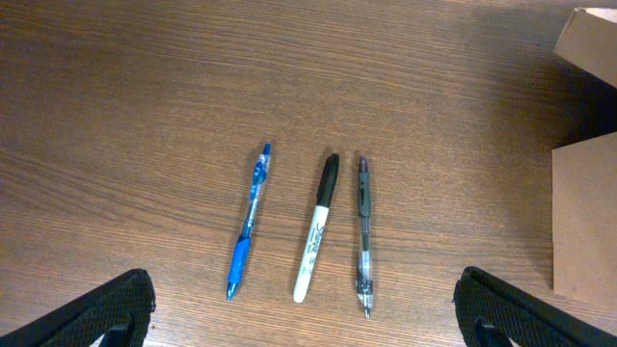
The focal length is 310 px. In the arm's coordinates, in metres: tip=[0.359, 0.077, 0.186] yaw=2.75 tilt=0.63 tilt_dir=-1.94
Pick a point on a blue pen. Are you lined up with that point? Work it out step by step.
Blue pen: pixel (260, 173)
Going straight down, the gripper lands at: (311, 247)
Gap right in the image ≈ -0.046 m
Gap up in the image ≈ 0.065 m
Image right, in the arm's axes = (cos(yaw), sin(yaw)) = (cos(2.75), sin(2.75)) = (-0.924, 0.382)
Image up, in the arm's axes = (-sin(yaw), cos(yaw)) = (-0.382, -0.924)
Move = gap right × image right + gap up × image up = -0.046 × (-0.924, 0.382) + 0.065 × (-0.382, -0.924) = (0.018, -0.078) m
Target = tip + move = (0.359, 0.077) + (0.018, -0.078) = (0.377, -0.001) m
Length of the move = √(0.018² + (-0.078)²) = 0.080 m
Lined up (within 0.02 m)? 0.080 ≥ 0.02, so no
